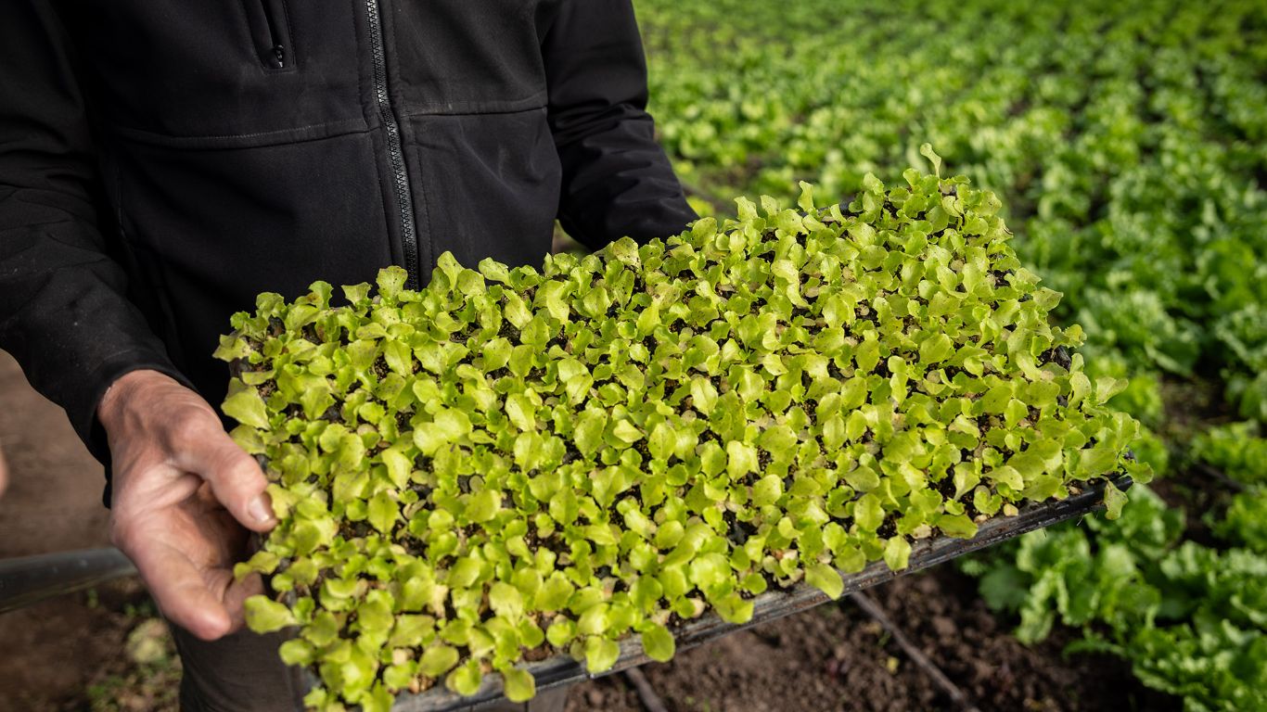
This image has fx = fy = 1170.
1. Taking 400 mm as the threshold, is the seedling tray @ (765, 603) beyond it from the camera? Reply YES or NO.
YES
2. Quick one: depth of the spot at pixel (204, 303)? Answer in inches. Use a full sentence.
The distance between the lens and the spot at pixel (204, 303) is 35.5 in.
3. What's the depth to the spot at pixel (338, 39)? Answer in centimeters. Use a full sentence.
The camera is separated from the spot at pixel (338, 39) by 83.3 cm.
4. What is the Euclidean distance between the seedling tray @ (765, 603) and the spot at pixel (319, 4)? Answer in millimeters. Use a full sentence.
The actual distance between the seedling tray @ (765, 603) and the spot at pixel (319, 4) is close to 513 mm.
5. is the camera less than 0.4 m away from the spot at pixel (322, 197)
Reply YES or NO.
NO
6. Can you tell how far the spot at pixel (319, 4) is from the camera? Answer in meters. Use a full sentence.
The estimated depth of the spot at pixel (319, 4) from the camera is 0.824 m.
